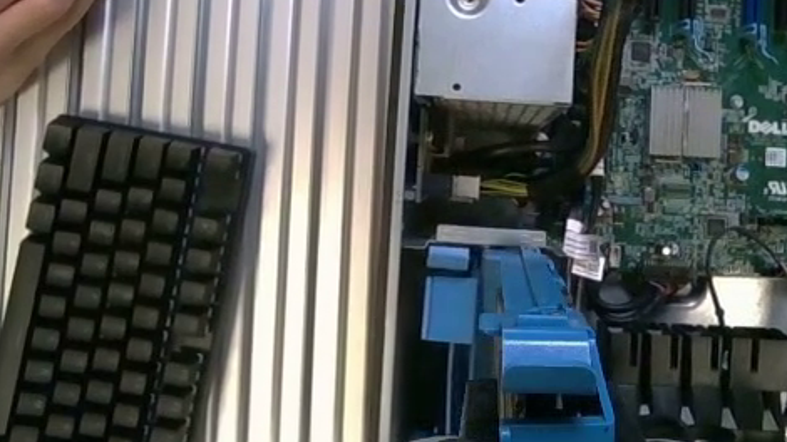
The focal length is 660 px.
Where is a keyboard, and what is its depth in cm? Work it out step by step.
Position in the image: (133, 215)
Endpoints: (4, 322), (204, 368)
Size in pixels = √((204 − 4)² + (368 − 322)²) = 205 px
Real size ≈ 11.8 cm
Depth = focal length × real size ÷ size in pixels = 660 × 11.8 ÷ 205 = 38.0 cm
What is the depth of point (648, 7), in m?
0.40
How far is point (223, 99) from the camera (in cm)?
42.2
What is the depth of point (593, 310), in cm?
39.6
